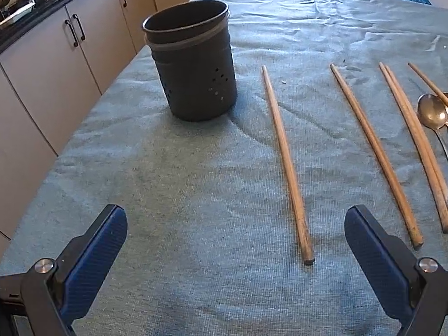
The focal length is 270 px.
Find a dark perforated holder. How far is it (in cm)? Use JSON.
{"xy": [195, 64], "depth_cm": 22.8}
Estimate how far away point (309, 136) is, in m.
0.24
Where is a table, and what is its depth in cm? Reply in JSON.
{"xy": [195, 298], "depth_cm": 14.6}
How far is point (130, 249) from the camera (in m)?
0.18
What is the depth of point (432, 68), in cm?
31.1
